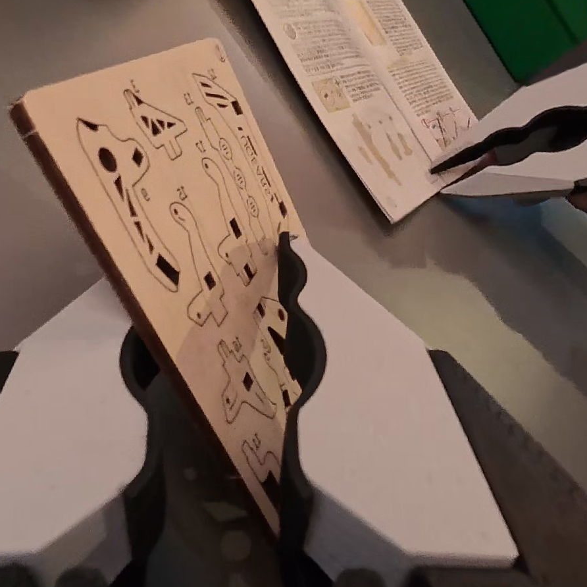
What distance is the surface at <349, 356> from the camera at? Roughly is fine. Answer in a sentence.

Measured from the camera, the surface at <349, 356> is 9 cm away.

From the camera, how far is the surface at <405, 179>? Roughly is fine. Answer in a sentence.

The camera is separated from the surface at <405, 179> by 30 cm.

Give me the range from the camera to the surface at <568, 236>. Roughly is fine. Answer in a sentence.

The surface at <568, 236> is at a depth of 43 cm.

